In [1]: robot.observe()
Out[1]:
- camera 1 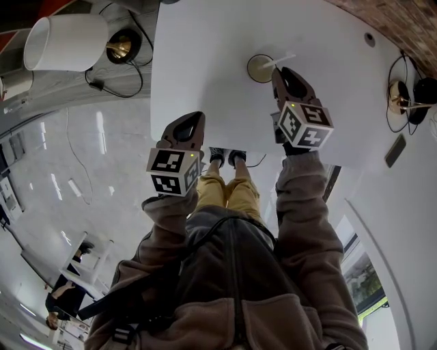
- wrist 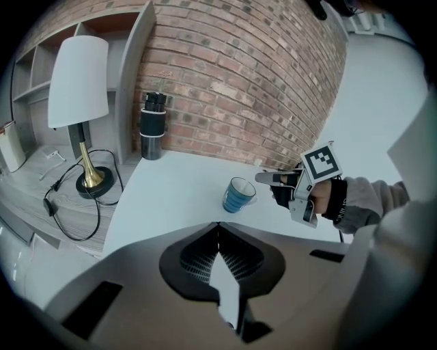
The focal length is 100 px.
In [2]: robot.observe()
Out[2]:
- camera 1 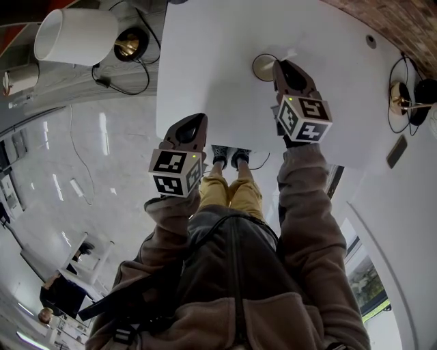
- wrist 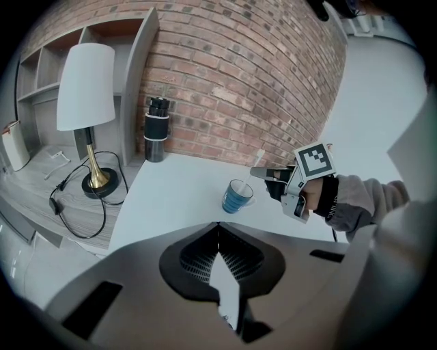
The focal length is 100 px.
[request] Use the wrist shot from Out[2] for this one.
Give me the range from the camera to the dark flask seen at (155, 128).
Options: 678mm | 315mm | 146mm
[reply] 315mm
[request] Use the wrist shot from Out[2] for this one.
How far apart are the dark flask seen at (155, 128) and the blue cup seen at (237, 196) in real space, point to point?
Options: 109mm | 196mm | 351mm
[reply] 351mm
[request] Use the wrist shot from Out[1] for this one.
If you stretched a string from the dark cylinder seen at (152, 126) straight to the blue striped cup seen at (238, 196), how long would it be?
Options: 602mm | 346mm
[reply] 346mm
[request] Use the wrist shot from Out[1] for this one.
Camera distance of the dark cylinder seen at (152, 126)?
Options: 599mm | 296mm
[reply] 296mm
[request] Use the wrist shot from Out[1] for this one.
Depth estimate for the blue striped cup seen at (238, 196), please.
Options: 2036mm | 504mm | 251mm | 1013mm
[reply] 251mm
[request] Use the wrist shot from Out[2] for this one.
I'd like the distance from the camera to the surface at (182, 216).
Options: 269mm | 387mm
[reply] 269mm
